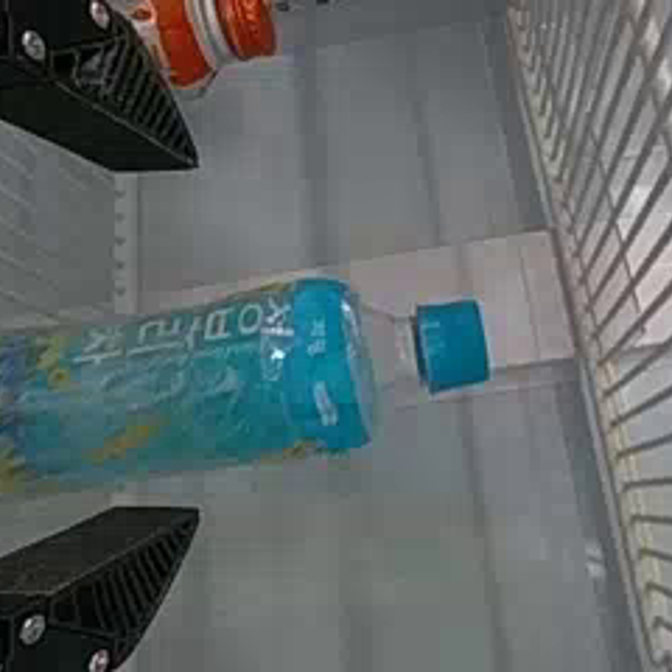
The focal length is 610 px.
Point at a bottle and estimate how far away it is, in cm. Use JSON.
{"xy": [239, 382], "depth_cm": 19.6}
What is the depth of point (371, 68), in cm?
43.1
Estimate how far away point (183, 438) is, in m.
0.199
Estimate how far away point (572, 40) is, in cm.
30.8
